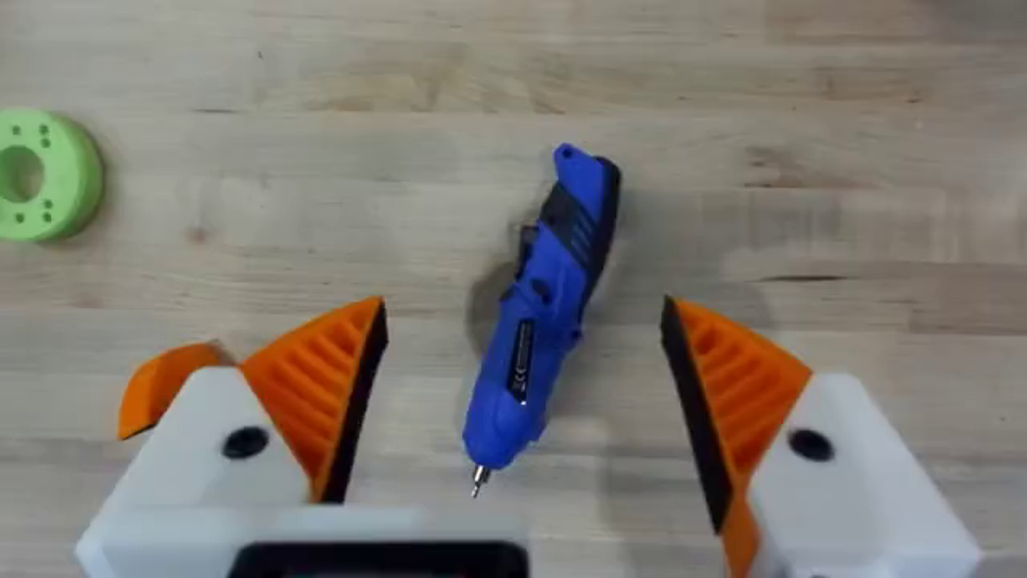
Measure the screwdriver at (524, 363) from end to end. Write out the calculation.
Actual size ≈ 21.9 cm
Opposite edges: (486, 480), (594, 156)
Size in pixels = sqrt((594 - 486)^2 + (480 - 156)^2) = 342 px
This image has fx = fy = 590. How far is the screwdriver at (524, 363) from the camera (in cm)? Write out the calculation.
Depth = focal length * actual size / size in pixels = 590 * 21.9 / 342 = 37.8 cm
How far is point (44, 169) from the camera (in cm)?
38.5
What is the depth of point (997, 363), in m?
0.380
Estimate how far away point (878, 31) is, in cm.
37.5
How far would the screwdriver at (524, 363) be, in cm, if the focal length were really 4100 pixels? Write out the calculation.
Depth = focal length * actual size / size in pixels = 4100 * 21.9 / 342 = 262.5 cm
